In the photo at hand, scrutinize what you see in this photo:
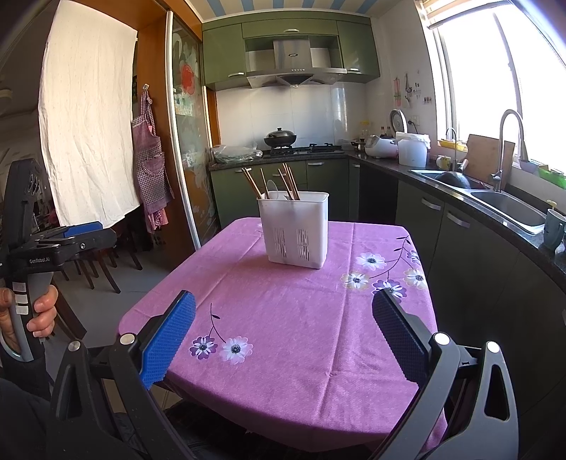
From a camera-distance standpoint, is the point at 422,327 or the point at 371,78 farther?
the point at 371,78

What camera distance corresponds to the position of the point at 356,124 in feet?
7.209

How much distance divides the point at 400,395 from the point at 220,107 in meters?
2.638

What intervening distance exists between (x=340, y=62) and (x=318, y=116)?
0.708 meters

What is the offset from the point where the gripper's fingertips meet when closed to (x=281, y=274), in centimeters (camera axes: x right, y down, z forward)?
(0.0, 5.3, 34.3)

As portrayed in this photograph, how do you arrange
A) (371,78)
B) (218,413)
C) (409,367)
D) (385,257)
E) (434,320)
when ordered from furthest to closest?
(371,78) → (385,257) → (434,320) → (218,413) → (409,367)

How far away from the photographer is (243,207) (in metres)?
2.053

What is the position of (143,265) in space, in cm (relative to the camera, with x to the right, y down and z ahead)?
(-142.6, 32.6, 192.2)

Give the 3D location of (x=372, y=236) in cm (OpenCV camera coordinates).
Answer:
(26.0, 0.9, 58.1)

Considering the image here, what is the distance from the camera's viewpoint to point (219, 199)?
2.005 meters

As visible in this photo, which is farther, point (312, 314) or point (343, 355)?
point (312, 314)

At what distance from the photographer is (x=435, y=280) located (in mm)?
774

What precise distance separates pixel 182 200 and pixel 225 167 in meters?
0.632

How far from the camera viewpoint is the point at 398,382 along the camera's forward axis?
211 mm

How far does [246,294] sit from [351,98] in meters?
2.511

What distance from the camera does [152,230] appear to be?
140.5 centimetres

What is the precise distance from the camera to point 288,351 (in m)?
0.294

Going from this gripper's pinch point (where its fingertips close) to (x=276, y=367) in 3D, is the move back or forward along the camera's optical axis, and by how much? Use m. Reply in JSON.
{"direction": "forward", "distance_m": 0.139}

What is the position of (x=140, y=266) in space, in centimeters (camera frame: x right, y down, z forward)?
(-141.4, 33.3, 184.5)

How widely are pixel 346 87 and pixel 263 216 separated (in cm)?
239.6

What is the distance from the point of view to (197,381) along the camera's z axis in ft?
0.803

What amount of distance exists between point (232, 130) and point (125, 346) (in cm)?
250.5

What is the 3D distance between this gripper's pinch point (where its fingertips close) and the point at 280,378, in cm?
20.2

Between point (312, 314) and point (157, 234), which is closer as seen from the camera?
point (312, 314)

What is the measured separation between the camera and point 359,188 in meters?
1.703

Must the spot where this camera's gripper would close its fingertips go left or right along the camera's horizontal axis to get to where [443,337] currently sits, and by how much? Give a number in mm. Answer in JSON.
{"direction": "right", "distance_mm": 61}

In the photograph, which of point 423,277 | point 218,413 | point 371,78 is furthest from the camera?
point 371,78
